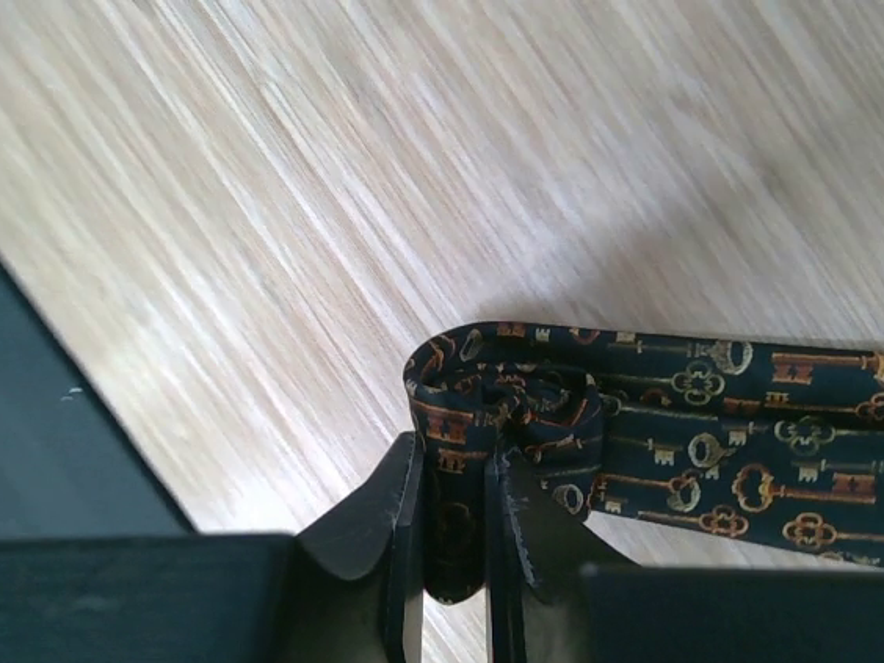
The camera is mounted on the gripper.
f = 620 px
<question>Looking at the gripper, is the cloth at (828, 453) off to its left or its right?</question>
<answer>Going by the photo, right.</answer>
